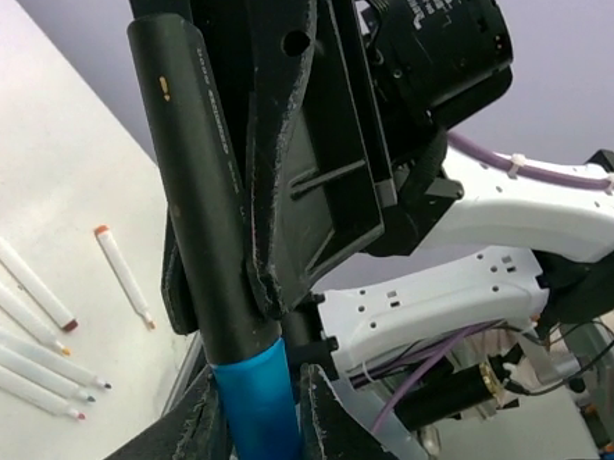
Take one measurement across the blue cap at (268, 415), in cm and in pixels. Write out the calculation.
Actual size ≈ 1.6 cm
Endpoints: (229, 426), (295, 408)
Size in the image = √((295 - 229)² + (426 - 408)²) = 68 px
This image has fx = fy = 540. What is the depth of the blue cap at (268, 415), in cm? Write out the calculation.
Depth = focal length · actual size / size in the image = 540 · 1.6 / 68 = 12.7 cm
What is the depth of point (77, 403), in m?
0.42
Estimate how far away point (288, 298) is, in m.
0.13
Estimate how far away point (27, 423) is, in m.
0.38
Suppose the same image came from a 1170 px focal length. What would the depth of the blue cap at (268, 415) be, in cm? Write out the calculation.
Depth = focal length · actual size / size in the image = 1170 · 1.6 / 68 = 27.5 cm
